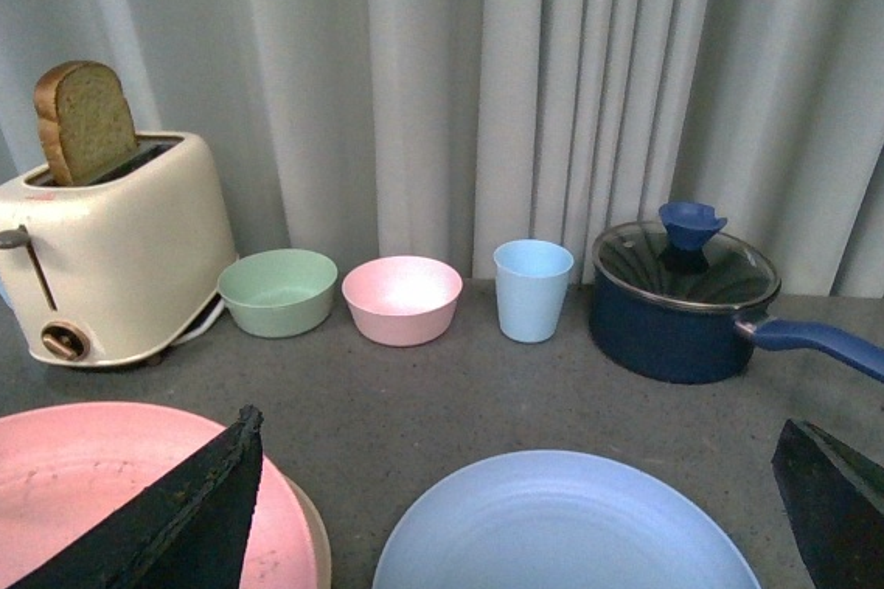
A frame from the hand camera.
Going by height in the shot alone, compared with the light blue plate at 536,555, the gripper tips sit higher.
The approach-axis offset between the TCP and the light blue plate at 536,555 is 18.1 cm.
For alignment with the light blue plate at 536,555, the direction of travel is right.
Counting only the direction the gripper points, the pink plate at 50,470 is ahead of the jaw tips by 19.2 cm.
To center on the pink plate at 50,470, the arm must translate left.
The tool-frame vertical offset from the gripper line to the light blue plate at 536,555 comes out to 26.7 cm down.
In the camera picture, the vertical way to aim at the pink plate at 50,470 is down.
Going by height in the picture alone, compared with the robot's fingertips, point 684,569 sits lower.
